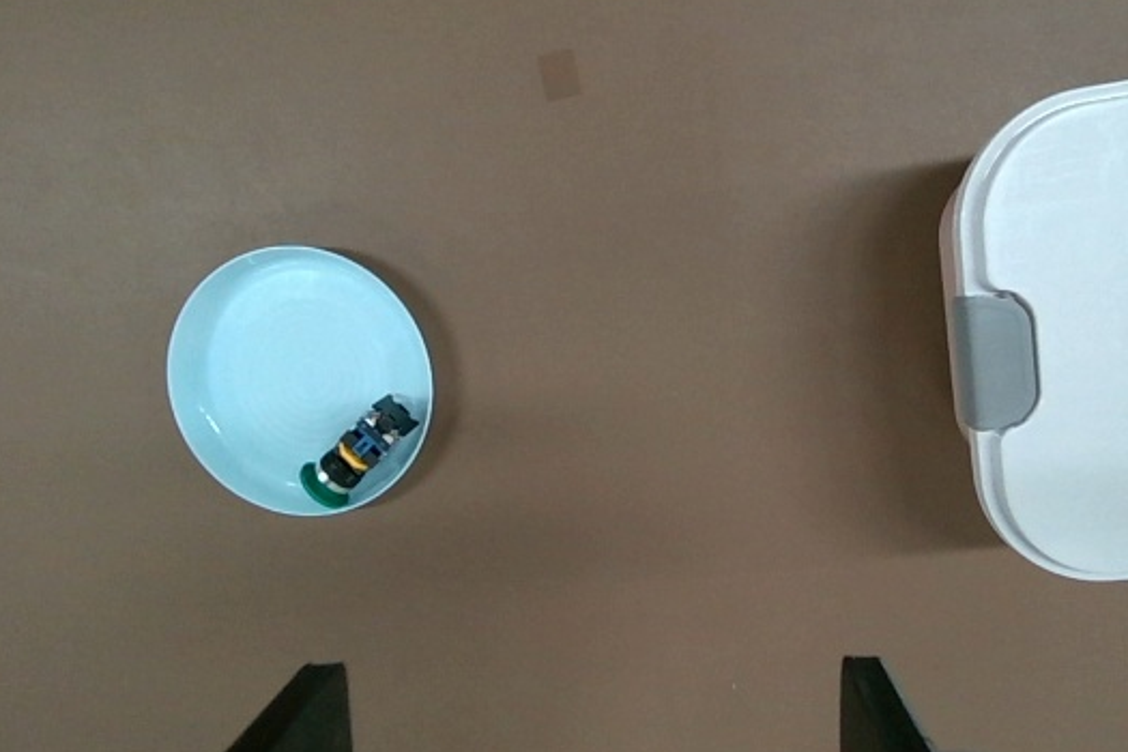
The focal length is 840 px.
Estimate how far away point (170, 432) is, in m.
0.589
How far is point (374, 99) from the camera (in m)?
0.545
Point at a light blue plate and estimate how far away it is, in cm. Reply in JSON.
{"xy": [291, 338], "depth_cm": 57.0}
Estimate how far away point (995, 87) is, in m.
0.516
